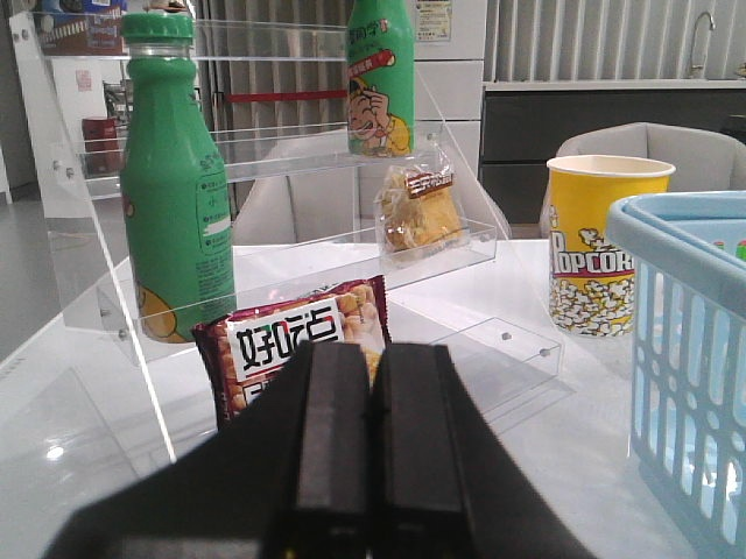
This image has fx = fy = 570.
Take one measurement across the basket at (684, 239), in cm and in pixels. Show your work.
Real size ≈ 21.3 cm
Edges: (676, 193), (676, 521)
Size in pixels = 521 - 193 = 328 px
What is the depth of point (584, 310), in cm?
60.1
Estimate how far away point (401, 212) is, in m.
0.505
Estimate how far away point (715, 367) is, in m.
0.298
